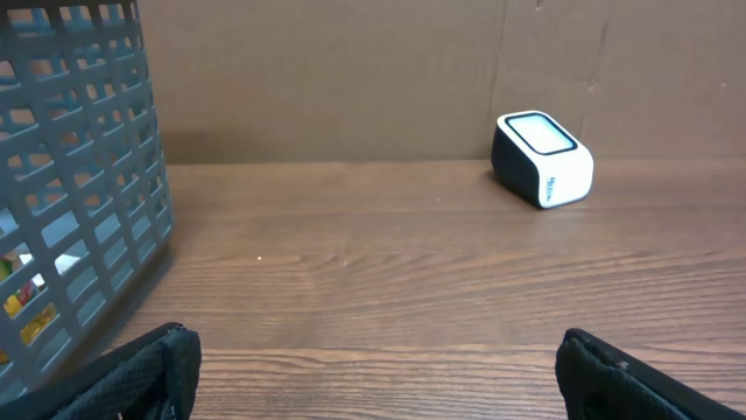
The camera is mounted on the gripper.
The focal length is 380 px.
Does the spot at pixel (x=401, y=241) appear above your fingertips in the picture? yes
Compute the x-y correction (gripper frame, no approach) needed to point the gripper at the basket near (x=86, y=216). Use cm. 19.4 left / 4.3 down
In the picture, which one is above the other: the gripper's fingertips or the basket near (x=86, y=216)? the basket near (x=86, y=216)
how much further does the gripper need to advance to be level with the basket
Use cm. 15.5
